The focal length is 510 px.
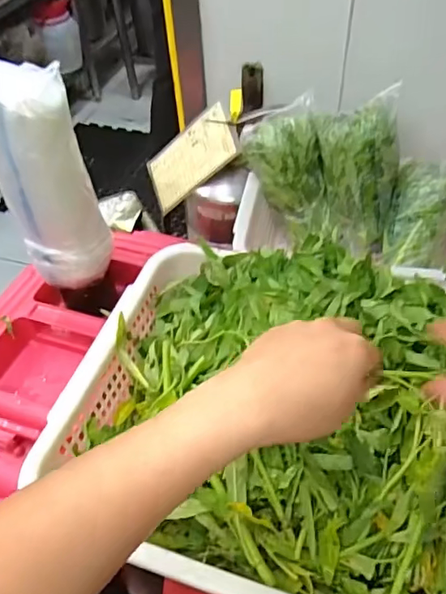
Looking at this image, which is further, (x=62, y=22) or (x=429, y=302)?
(x=62, y=22)

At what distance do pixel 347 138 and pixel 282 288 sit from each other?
252 mm

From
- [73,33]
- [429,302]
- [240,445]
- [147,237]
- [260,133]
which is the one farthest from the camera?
[73,33]

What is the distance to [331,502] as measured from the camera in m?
0.425

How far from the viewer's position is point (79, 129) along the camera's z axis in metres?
2.068

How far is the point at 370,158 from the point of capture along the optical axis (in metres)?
0.650

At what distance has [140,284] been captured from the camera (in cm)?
56.4

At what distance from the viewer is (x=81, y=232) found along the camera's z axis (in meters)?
0.568

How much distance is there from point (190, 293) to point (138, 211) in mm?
665

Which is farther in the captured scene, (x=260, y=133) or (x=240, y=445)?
(x=260, y=133)

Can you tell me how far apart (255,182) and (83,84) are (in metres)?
1.733

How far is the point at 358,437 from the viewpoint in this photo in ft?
1.455

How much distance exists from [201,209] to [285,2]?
0.996ft

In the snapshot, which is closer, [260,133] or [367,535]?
[367,535]

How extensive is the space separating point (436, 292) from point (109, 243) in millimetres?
374

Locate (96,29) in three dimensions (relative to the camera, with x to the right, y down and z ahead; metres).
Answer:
(-0.521, -1.097, 2.136)

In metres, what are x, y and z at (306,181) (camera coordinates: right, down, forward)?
(0.112, -0.155, 0.690)

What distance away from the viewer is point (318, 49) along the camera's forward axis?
73.0 centimetres

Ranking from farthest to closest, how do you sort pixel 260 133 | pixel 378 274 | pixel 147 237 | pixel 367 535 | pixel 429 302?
pixel 147 237, pixel 260 133, pixel 378 274, pixel 429 302, pixel 367 535

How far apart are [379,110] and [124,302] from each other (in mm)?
400

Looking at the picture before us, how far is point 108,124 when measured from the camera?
2127mm

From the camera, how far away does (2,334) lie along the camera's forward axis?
61.5 centimetres

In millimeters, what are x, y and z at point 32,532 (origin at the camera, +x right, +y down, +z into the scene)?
(-88, 109, 230)
